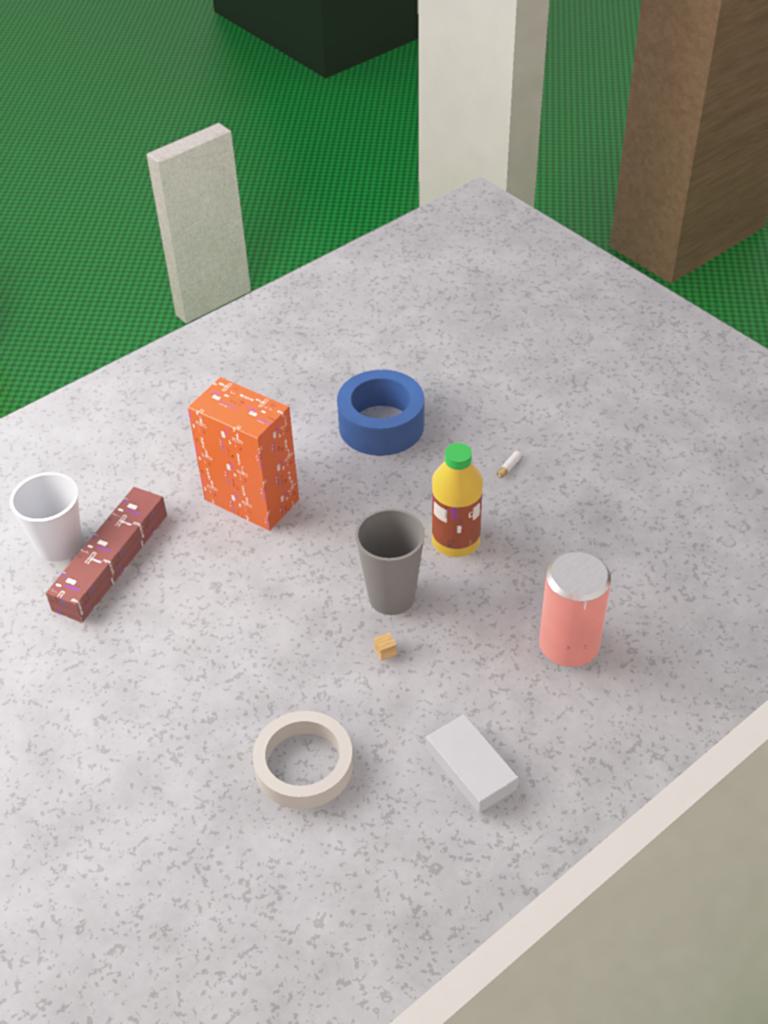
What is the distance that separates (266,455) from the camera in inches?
56.39

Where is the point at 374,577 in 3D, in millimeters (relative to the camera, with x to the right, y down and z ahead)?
(-10, 71, 1370)

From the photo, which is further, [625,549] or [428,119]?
[428,119]

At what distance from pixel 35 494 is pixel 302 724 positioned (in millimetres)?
439

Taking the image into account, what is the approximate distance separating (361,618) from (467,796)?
255 millimetres

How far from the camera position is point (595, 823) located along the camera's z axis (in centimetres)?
124.1

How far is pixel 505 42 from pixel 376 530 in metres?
1.298

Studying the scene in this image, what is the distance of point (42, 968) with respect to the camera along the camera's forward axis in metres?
1.155

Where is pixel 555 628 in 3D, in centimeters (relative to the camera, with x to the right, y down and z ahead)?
(18.0, 12.2, 132.7)

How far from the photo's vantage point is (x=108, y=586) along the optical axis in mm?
1453

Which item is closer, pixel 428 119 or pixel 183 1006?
pixel 183 1006

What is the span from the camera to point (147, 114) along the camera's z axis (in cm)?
376.1

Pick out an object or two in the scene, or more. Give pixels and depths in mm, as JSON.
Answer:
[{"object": "box", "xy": [245, 452], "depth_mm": 1431}, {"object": "battery", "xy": [508, 464], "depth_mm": 1566}]

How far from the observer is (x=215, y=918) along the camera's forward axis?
46.59 inches

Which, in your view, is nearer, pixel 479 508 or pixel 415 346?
pixel 479 508

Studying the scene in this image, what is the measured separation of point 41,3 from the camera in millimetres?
4271

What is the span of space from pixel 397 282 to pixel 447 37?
0.845 meters

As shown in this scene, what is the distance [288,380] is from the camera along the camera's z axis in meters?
1.698
